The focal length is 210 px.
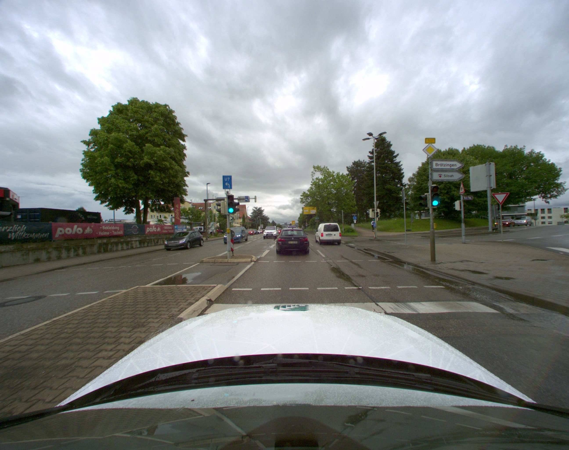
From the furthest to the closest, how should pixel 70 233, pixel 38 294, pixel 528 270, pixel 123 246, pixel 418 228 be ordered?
pixel 418 228 → pixel 123 246 → pixel 70 233 → pixel 528 270 → pixel 38 294

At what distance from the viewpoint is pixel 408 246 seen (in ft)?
42.9

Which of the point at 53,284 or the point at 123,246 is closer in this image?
the point at 53,284

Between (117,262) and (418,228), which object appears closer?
(117,262)

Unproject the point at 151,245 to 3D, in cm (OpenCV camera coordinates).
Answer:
(-1276, 199, 1986)

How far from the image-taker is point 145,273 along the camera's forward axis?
7.42 metres

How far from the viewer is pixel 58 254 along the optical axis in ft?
38.6

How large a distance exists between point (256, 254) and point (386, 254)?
22.4ft

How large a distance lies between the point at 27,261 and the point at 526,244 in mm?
26376

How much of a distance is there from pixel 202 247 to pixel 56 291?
43.0 feet

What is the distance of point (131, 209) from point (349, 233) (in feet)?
104

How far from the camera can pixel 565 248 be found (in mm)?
10196

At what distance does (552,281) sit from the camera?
16.7 ft

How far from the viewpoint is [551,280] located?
5126 millimetres

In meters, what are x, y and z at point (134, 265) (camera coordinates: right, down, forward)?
(-6.87, 1.83, 9.47)

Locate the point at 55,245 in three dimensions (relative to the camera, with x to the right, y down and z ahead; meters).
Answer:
(-12.84, 1.17, 11.72)

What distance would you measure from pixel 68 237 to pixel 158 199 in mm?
19707

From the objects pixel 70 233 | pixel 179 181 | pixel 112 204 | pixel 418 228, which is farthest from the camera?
pixel 418 228

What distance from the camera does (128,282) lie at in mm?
6158

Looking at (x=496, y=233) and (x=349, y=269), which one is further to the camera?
(x=496, y=233)

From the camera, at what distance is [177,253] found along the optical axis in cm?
1370

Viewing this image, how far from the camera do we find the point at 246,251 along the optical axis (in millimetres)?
13500

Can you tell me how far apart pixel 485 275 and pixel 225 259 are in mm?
9055
